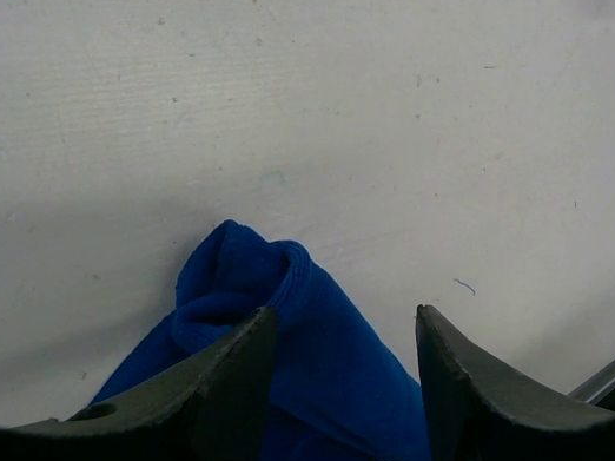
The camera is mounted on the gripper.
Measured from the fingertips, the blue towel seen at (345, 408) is 2.9 in away.
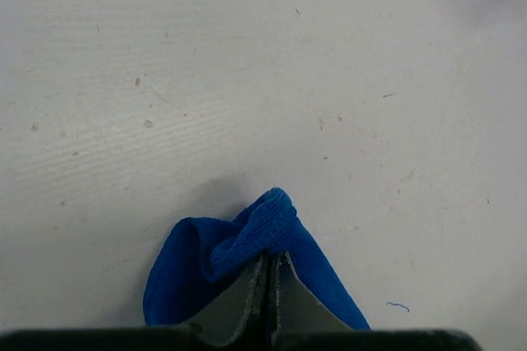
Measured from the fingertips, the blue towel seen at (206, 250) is 1.1 in away.
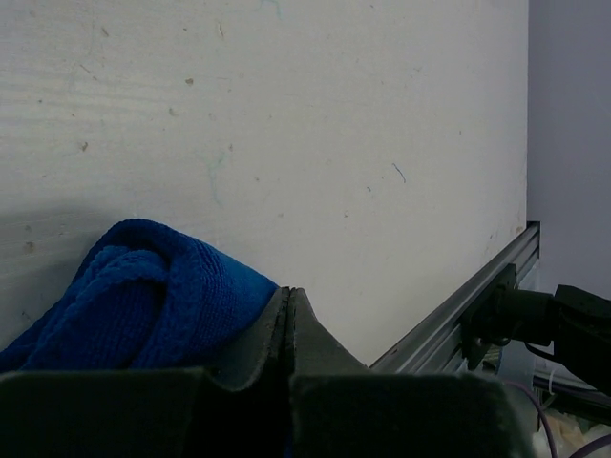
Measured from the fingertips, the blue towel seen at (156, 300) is 2.3 in away.
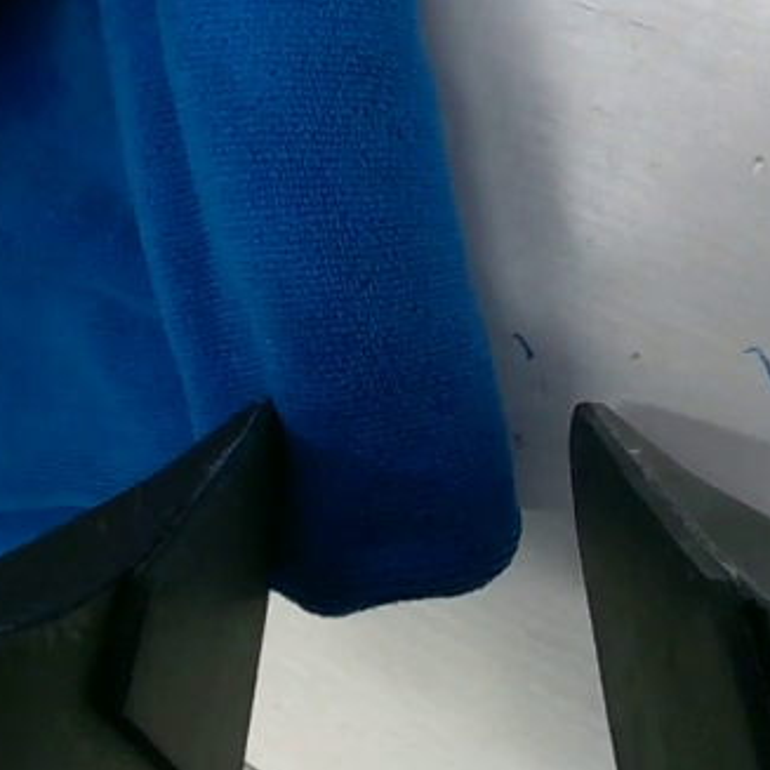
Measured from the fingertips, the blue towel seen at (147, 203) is 2.3 in away.
